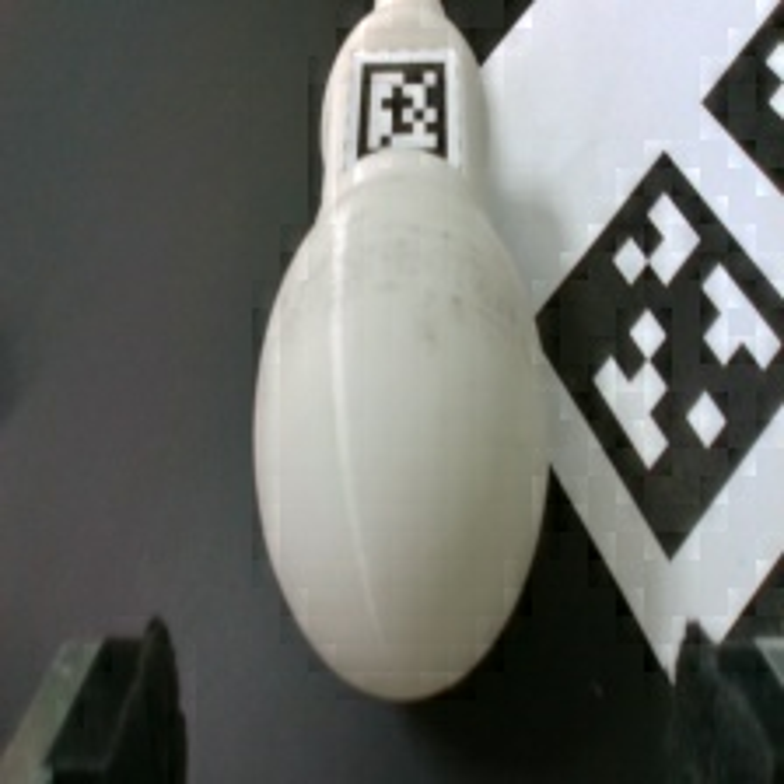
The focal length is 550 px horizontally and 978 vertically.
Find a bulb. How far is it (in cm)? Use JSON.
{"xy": [400, 460], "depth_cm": 8.8}
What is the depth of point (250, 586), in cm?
14.6
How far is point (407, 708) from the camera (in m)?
0.128
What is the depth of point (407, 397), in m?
0.088
